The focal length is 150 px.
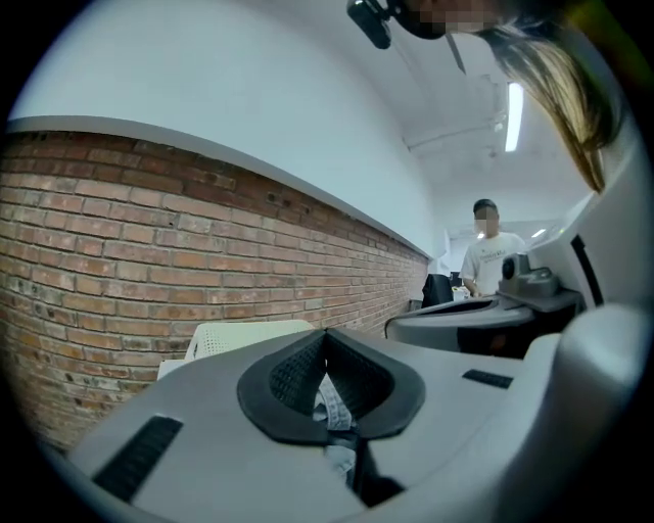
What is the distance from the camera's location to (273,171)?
0.490m

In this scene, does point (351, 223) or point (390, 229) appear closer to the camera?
point (351, 223)

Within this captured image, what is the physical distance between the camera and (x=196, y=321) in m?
0.404

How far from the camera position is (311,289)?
75.0 centimetres

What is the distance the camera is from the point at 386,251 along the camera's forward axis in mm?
1356

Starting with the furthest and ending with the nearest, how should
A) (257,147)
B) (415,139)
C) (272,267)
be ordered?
(415,139) → (272,267) → (257,147)

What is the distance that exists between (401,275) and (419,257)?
3.126 feet

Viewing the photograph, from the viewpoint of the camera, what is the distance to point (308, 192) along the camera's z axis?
65.0 centimetres

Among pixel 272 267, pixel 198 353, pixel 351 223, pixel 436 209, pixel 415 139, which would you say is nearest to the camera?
pixel 198 353

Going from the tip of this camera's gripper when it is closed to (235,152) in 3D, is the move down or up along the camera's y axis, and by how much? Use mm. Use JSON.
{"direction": "up", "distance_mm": 377}

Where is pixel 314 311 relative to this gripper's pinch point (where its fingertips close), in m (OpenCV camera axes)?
(-0.064, 0.219, 0.651)

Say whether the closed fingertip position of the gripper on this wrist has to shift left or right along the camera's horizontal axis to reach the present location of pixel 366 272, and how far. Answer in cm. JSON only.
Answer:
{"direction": "right", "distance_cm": 29.4}

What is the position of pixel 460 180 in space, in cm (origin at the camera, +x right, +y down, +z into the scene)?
(290.4, -167.3, 246.3)

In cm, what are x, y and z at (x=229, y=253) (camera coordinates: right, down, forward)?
(-33.8, -1.4, 49.3)

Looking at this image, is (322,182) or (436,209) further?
(436,209)

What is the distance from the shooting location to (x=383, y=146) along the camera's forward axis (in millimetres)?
1101

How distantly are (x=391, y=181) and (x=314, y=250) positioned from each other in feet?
3.133

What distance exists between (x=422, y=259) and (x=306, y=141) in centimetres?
266.6

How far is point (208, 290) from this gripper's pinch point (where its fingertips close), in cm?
52.2

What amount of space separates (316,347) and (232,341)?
18.60 inches

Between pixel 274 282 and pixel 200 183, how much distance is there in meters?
0.463

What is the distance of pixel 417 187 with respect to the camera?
1823 mm

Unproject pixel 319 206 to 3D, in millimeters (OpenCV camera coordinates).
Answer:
(-31, -269, 782)

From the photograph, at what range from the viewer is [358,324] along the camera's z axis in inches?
41.05

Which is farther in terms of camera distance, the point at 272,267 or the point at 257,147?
the point at 272,267

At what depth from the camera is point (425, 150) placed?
5.685 ft

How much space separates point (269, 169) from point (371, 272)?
971 millimetres
